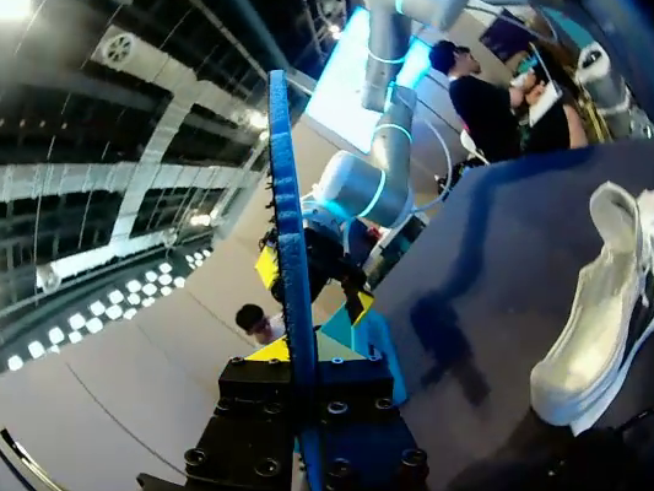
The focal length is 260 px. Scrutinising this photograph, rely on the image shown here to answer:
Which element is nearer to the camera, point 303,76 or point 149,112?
point 149,112

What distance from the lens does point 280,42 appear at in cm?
427.8

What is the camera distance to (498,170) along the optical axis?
676 millimetres

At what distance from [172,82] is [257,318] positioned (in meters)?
4.122

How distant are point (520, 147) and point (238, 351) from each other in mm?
2583

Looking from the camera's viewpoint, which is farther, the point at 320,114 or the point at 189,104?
the point at 189,104

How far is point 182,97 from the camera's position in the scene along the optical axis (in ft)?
11.600

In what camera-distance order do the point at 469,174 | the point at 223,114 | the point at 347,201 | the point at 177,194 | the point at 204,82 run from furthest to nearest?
1. the point at 177,194
2. the point at 223,114
3. the point at 204,82
4. the point at 469,174
5. the point at 347,201

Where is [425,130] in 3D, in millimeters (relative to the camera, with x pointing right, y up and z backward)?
(825, 931, -1886)

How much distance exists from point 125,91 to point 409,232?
4.426 metres

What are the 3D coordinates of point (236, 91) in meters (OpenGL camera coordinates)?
(-1.874, 3.238, -4.525)

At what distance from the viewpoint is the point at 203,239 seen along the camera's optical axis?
6.596 metres

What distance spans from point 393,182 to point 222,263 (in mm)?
2522

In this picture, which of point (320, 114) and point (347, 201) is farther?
point (320, 114)

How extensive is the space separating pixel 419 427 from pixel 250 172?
7.065 m

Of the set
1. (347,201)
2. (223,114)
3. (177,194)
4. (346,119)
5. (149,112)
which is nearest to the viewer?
(347,201)

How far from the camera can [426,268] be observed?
0.770m

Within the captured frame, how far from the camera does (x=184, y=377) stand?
154.5 centimetres

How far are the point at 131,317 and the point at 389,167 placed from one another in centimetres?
214.6

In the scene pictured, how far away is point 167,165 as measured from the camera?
4283 mm

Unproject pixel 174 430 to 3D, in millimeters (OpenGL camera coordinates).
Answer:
(-920, -1186, -1109)

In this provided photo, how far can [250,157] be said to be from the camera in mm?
6435

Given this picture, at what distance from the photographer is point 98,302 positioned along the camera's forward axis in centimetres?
380.7
